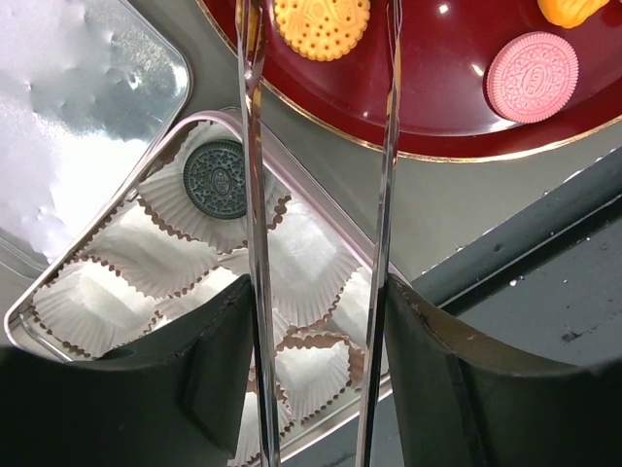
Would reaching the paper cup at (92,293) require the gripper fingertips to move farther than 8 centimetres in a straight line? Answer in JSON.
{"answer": true}

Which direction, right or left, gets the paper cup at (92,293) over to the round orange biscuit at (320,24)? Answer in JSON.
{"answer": "right"}

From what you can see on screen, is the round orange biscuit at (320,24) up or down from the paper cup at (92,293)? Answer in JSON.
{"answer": "up"}

